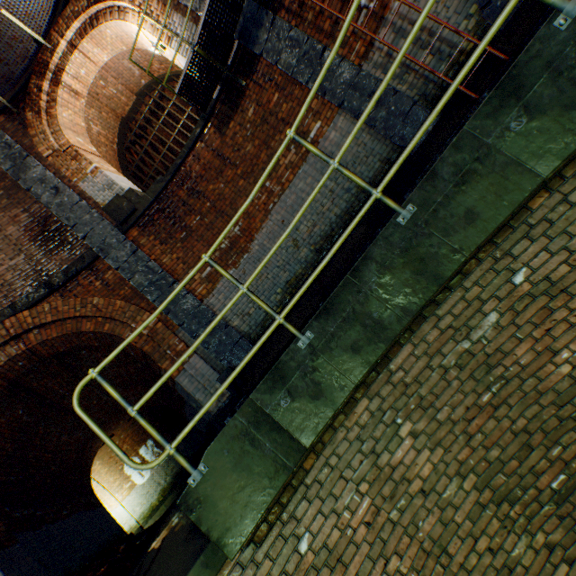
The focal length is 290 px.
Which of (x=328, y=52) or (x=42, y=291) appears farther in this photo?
(x=42, y=291)

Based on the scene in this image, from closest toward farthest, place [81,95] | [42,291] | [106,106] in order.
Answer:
[42,291]
[81,95]
[106,106]

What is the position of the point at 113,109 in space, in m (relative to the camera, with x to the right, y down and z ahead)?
(-5.81, -5.96, 9.60)

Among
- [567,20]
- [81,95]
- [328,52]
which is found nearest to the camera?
[567,20]

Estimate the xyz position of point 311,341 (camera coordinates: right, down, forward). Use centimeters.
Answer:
(22, 50, 270)

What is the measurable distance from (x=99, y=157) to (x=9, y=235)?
121 inches

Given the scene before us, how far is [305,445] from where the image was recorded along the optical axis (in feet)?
8.39

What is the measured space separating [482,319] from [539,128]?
5.19 ft

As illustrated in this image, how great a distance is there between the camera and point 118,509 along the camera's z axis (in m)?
15.6

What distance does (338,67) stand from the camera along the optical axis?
204 inches

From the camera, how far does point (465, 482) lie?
274cm

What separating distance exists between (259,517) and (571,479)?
9.26 feet

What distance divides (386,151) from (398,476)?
5.21 m

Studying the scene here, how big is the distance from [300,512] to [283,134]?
6.33 metres

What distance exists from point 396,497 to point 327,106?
6258 mm

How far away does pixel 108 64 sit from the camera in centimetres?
869

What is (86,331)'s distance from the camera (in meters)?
6.02

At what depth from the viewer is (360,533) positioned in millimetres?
2648

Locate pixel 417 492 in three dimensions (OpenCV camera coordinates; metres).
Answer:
(1.23, 1.95, 2.74)

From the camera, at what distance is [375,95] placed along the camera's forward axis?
2.30m

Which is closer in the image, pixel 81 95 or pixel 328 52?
pixel 328 52

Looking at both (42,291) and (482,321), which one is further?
(42,291)

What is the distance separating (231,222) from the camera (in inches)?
112
